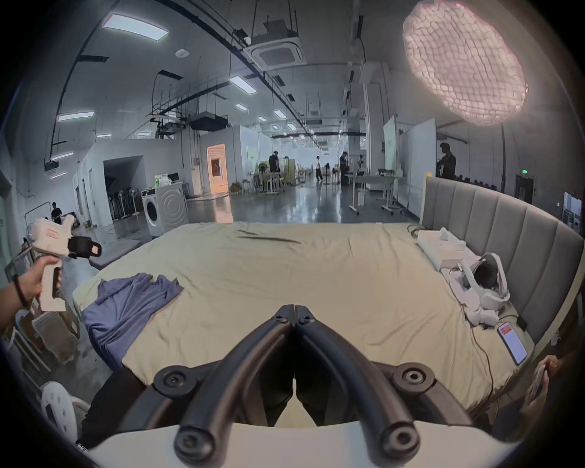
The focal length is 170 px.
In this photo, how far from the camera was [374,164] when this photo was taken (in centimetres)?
521.7

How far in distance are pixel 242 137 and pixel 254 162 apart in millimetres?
1256

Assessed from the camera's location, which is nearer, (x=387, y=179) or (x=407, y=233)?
(x=407, y=233)

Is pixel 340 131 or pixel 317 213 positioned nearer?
pixel 317 213

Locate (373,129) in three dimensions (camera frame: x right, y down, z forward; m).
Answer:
(2.777, -3.600, 4.832)

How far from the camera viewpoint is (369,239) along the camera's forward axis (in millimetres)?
870

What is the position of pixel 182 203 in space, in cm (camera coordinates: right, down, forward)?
(-188.6, -53.2, 257.9)

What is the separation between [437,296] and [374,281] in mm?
239

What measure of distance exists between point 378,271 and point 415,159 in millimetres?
3261

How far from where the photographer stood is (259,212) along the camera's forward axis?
12.082 ft

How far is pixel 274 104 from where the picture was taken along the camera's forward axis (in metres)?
5.956

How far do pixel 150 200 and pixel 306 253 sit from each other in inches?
108.03

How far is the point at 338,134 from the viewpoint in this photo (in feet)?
20.292

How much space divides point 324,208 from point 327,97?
5.736 meters

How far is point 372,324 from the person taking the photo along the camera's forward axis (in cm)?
38.2

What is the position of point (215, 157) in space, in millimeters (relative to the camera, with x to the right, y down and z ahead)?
(-3433, -3447, 6808)

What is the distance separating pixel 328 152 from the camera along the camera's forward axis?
21.565 feet

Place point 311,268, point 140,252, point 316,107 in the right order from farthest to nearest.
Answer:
point 316,107
point 140,252
point 311,268

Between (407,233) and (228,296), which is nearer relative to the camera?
(228,296)

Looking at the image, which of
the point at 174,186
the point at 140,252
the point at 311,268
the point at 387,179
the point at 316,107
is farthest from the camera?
the point at 316,107

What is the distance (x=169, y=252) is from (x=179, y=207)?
2.127 metres

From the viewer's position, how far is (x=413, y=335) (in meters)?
0.317

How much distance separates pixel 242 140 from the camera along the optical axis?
6355 millimetres
